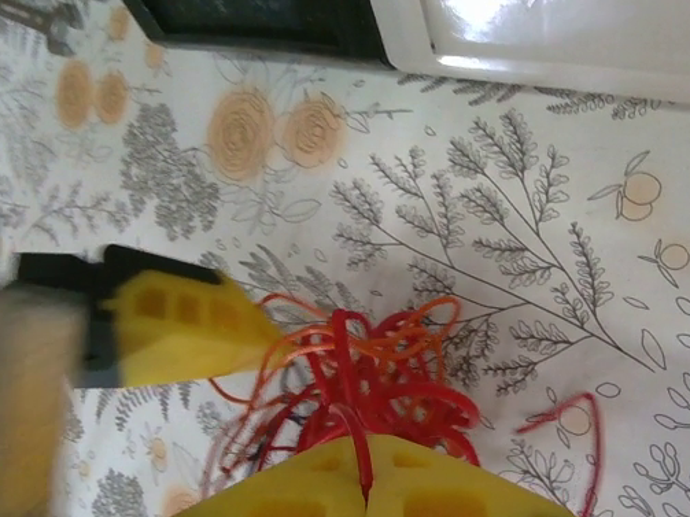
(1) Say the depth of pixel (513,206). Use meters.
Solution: Approximately 0.165 m.
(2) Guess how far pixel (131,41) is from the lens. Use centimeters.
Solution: That's 28.3 cm.
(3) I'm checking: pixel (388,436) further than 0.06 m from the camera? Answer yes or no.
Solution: yes
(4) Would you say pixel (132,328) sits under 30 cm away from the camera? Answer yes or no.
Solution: yes
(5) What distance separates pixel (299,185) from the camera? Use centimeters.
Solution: I'd estimate 21.7 cm.
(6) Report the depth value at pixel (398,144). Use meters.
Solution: It's about 0.189 m away.
